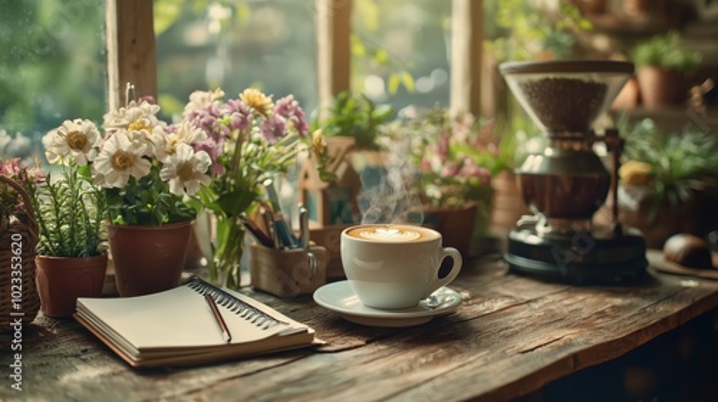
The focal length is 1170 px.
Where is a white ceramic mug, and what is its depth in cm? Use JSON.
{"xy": [395, 263], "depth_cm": 126.2}
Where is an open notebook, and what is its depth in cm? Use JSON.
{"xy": [190, 326], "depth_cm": 121.5}
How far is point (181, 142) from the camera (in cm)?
132.1
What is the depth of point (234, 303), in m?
1.28
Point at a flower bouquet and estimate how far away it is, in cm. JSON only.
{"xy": [244, 161], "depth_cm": 144.0}
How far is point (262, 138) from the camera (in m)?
1.45
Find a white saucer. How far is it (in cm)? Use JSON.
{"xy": [384, 318], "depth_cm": 127.1}
